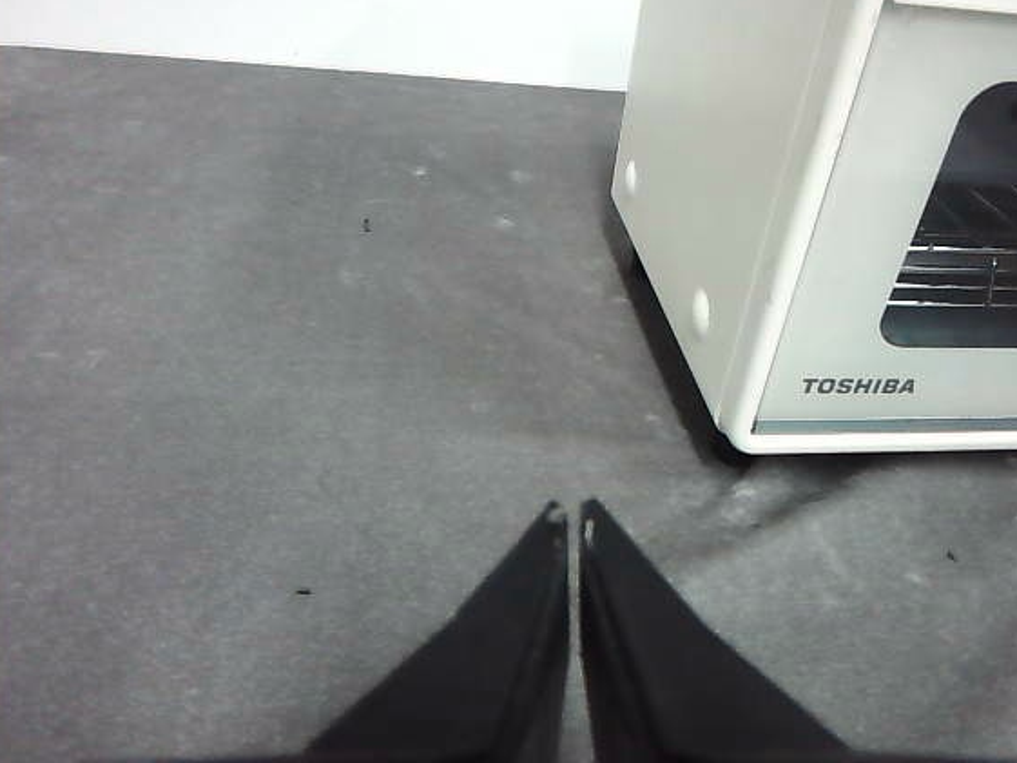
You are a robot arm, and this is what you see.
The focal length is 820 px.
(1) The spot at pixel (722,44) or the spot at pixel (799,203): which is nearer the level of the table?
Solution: It's the spot at pixel (799,203).
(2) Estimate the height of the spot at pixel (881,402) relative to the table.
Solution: It's 46 millimetres up.
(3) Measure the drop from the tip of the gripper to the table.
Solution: The tips are 117 millimetres up.
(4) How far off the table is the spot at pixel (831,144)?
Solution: It's 137 millimetres up.
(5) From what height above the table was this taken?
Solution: The camera is at 208 millimetres.
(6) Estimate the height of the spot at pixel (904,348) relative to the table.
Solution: Its height is 68 millimetres.
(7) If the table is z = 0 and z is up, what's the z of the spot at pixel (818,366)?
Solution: Its height is 61 millimetres.
